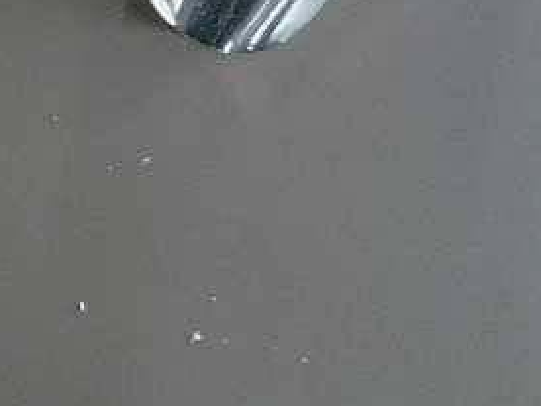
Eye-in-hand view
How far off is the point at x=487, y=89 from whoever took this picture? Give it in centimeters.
About 33.0 cm.

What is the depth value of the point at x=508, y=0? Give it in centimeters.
33.3 cm from the camera.

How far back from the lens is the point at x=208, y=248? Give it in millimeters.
Its depth is about 317 mm.

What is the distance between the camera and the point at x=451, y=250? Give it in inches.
I'd say 12.8 in.

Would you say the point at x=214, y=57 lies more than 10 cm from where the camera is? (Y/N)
Y

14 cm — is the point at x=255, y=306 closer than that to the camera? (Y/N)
N

